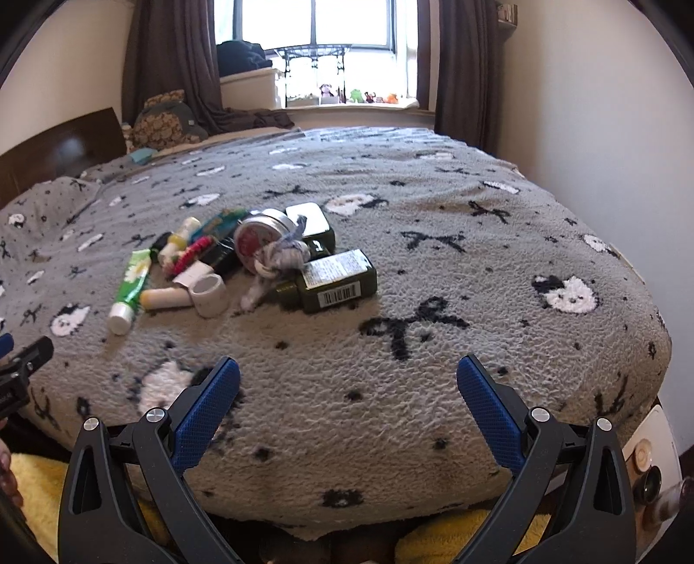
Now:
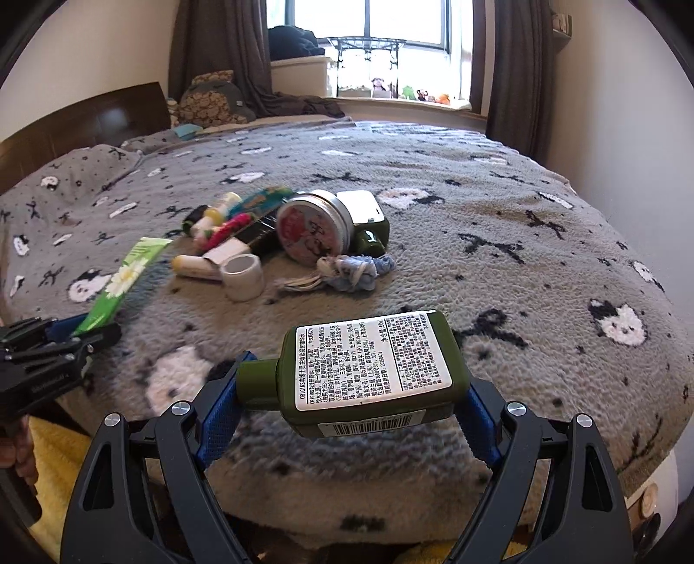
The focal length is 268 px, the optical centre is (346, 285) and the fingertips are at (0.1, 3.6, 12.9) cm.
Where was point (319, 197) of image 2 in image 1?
[269, 216]
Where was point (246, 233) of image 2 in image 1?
[208, 255]
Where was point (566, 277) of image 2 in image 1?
[509, 258]
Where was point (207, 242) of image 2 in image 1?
[175, 267]
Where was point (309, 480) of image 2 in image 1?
[287, 461]
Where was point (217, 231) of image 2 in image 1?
[183, 255]
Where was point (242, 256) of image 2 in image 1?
[207, 276]
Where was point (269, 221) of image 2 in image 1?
[227, 242]
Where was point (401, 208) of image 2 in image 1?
[347, 215]
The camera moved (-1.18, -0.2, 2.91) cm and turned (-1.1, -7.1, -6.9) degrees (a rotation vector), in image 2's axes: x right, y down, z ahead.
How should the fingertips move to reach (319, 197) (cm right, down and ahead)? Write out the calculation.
Same point in image 1: (269, 216)
Lens distortion: small
Corrected for the turn = (269, 216) rotated by (1.1, 7.1, 6.9) degrees = (312, 206)
Disparity in y = 206 - 197 = 9 px, too small to triangulate
Depth ≈ 20.9 cm
Right of the camera ≈ -2.2 cm
Down from the camera ≈ -7.2 cm
Offset = (right, down, depth) - fingertips = (-2.2, -7.2, 20.9) - (0.1, 3.6, 12.9) = (-2.3, -10.8, 8.0) cm
Would closing now pinch that exact spot? no
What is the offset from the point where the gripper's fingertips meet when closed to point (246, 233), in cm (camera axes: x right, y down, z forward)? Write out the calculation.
Same point in image 1: (208, 255)
Lens distortion: too large to triangulate
Depth ≈ 23.3 cm
Right of the camera ≈ -9.2 cm
Down from the camera ≈ -4.8 cm
Offset = (right, down, depth) - fingertips = (-9.2, -4.8, 23.3) - (0.1, 3.6, 12.9) = (-9.3, -8.4, 10.4) cm
Would closing now pinch that exact spot? no
